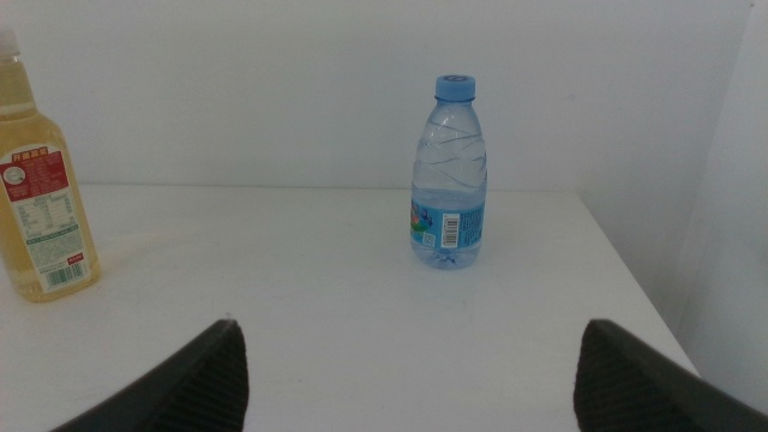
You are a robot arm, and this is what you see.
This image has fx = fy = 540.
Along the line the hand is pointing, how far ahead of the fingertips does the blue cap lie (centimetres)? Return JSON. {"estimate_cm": 33.3}
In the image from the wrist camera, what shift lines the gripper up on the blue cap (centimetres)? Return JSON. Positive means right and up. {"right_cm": 4.8, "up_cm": 2.3}
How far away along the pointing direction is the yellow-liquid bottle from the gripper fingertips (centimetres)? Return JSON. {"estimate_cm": 28.1}
